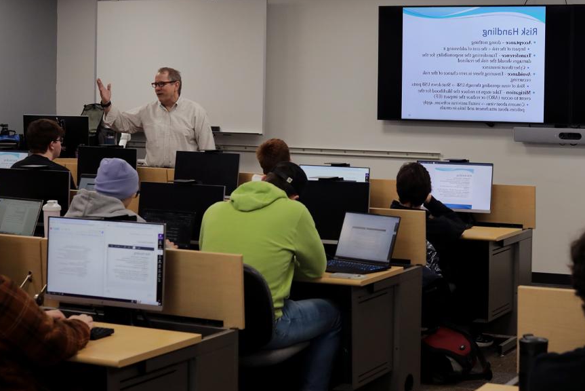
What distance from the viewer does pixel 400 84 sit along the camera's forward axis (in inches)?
290

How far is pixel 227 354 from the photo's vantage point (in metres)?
3.00

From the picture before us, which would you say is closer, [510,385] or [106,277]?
[510,385]

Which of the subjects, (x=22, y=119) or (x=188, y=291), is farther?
(x=22, y=119)

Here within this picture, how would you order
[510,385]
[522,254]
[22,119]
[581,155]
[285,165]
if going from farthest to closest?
[22,119] → [581,155] → [522,254] → [285,165] → [510,385]

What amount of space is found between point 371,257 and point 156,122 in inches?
115

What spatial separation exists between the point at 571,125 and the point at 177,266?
15.4 feet

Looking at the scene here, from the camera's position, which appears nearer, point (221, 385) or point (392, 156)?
point (221, 385)

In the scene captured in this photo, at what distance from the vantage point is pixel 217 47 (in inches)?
308

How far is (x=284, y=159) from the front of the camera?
488cm

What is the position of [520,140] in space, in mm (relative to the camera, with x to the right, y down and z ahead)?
(1889, -457, 6964)

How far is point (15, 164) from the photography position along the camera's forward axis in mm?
4994

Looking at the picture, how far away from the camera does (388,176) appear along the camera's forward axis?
24.9 feet

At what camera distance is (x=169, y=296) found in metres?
3.15

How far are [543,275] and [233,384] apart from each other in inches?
187

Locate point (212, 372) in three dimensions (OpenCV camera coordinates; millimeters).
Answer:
(-279, 615, 2931)

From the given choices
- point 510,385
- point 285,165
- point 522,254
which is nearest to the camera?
point 510,385

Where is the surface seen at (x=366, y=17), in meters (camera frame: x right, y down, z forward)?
(0.66, -1.59, 7.51)

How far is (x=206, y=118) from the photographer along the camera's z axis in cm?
649

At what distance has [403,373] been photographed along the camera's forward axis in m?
4.19

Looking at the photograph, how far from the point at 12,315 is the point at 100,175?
4.59 ft

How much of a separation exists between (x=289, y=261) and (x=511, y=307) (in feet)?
7.97

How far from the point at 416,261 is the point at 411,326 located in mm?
328
